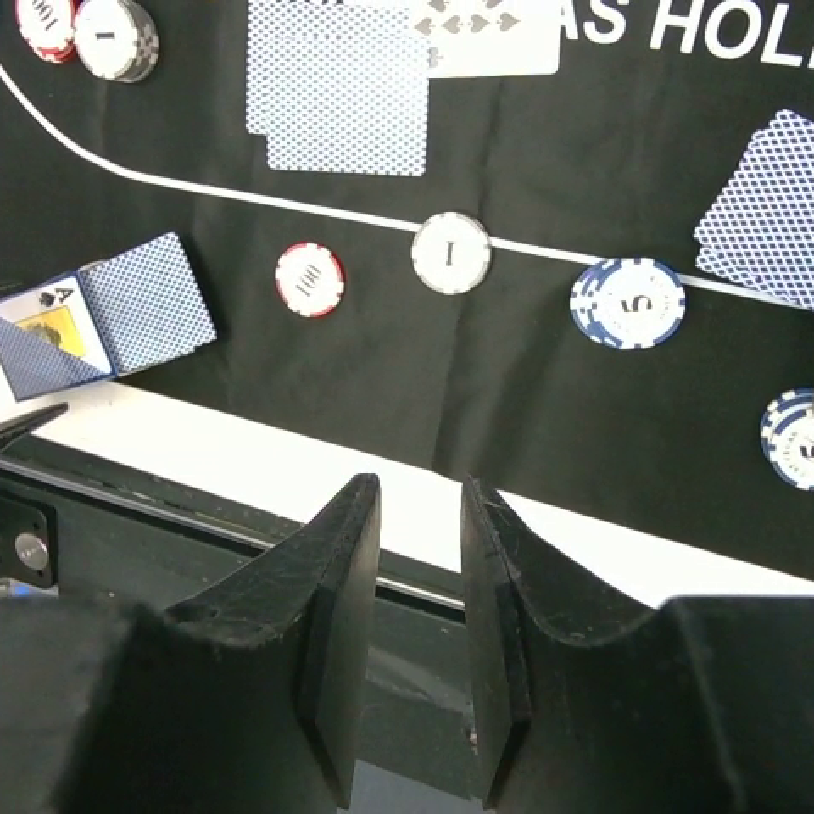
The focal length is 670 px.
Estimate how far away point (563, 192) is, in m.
0.312
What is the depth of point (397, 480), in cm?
38.5
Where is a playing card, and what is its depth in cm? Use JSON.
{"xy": [479, 38], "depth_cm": 30.4}
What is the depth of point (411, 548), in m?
0.395
